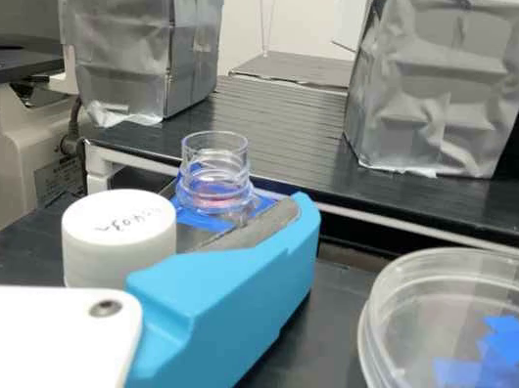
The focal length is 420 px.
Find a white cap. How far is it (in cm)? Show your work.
Location: (118, 232)
Opposite edges: (63, 239), (175, 239)
Apparent span = 175 - 63 = 112 px
Actual span ≈ 3.7 cm
Depth = focal length * actual span / apparent span = 420 * 3.7 / 112 = 13.9 cm
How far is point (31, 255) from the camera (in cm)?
17.8
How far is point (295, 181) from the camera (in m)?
0.260
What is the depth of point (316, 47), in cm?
109.3
